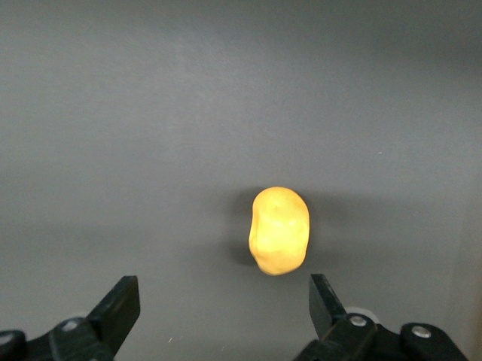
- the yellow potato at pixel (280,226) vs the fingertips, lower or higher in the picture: higher
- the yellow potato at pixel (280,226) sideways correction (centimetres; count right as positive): 5
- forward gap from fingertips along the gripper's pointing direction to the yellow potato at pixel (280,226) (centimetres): 12
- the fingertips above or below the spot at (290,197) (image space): below
